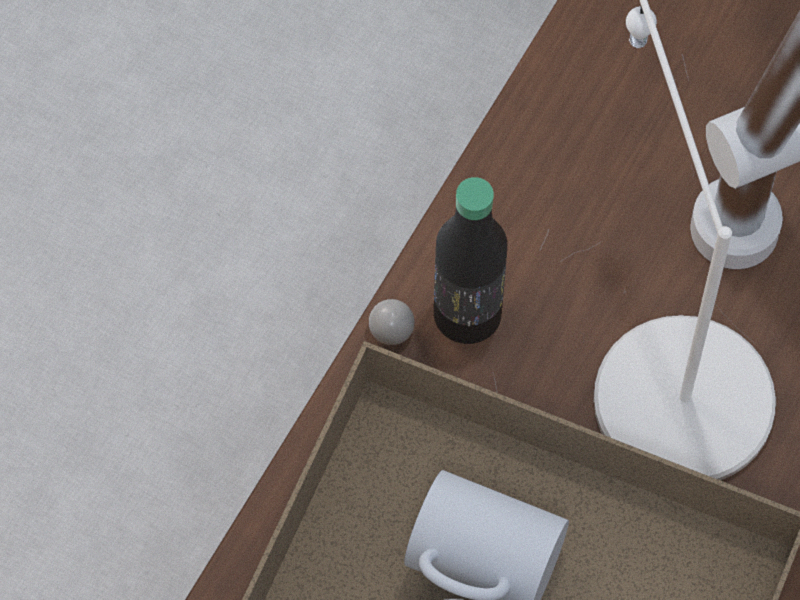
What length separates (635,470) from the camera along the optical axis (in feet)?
7.940

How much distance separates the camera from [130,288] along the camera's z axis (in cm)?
349.1

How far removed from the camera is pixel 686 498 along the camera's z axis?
2428 millimetres

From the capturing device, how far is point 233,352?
3456mm

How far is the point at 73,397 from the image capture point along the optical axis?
11.256 ft

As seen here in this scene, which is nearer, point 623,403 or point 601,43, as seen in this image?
point 623,403

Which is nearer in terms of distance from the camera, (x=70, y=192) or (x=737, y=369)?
(x=737, y=369)

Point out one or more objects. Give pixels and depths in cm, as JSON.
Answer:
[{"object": "bottle", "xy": [470, 267], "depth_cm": 237.5}, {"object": "bulb", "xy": [638, 27], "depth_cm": 220.9}]

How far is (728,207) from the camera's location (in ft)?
8.118

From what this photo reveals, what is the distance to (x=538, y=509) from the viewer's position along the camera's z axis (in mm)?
2371

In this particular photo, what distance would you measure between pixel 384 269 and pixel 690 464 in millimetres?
1103

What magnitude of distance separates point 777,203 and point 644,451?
0.939 feet

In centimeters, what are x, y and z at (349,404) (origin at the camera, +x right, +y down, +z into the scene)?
(-4.3, 8.9, 244.9)

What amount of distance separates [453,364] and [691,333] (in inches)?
8.22

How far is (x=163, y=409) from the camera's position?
3425mm

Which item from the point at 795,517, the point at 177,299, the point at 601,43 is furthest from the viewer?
the point at 177,299

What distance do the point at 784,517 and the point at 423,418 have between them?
323mm

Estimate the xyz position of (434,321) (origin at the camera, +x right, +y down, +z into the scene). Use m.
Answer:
(0.030, 0.019, 2.517)
